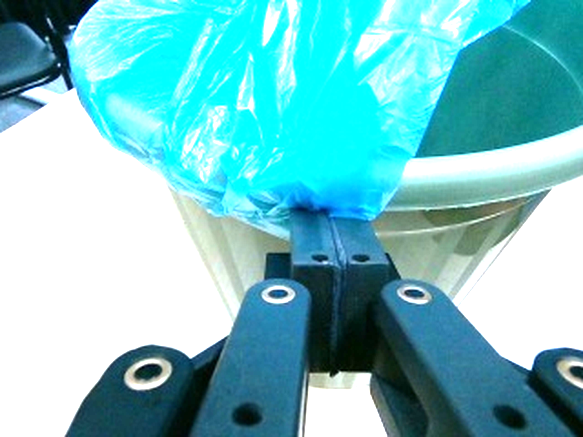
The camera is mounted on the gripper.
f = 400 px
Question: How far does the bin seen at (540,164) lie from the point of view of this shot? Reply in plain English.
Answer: Depth: 0.096 m.

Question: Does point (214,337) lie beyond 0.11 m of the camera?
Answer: Yep

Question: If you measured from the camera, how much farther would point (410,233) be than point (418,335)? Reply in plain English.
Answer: Roughly 0.063 m.

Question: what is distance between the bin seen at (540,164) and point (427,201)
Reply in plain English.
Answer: approx 0.028 m

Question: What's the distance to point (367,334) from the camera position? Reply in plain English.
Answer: 0.081 m or so.

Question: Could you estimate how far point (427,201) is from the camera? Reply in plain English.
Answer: It's 0.097 m away.

